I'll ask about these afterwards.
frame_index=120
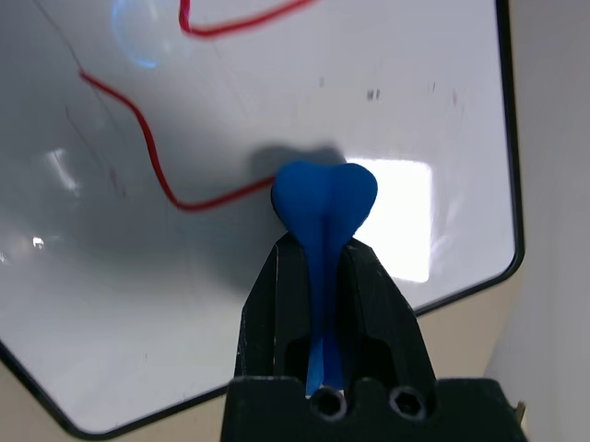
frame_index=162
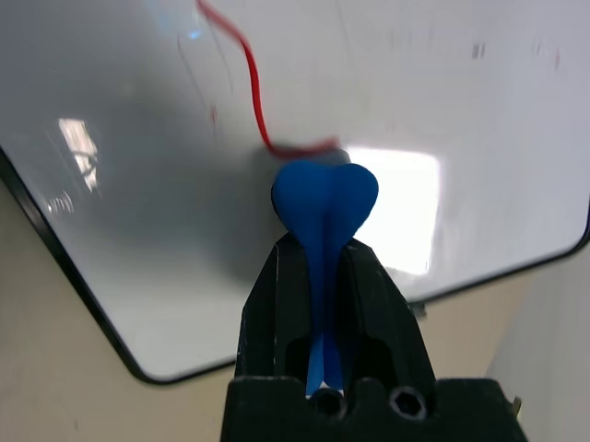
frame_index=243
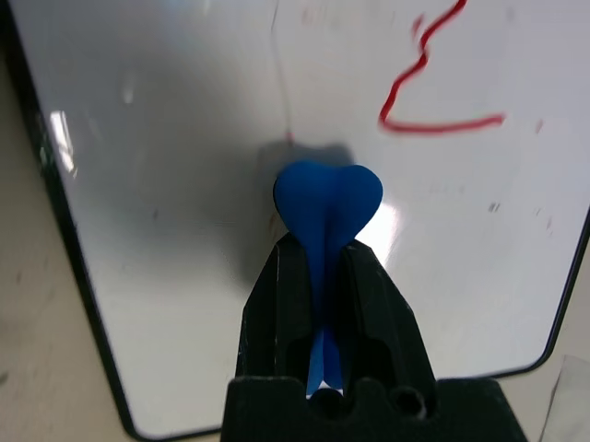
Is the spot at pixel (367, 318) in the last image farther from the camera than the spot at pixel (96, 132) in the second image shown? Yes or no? No
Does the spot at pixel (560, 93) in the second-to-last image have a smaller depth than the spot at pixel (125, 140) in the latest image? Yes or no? No
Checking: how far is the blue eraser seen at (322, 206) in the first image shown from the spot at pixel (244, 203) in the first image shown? 3 cm
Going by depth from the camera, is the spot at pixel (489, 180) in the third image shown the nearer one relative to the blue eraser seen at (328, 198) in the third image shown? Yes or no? No
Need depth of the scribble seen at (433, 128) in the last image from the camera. 12 cm
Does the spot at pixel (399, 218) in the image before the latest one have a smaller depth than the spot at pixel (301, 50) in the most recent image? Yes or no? No
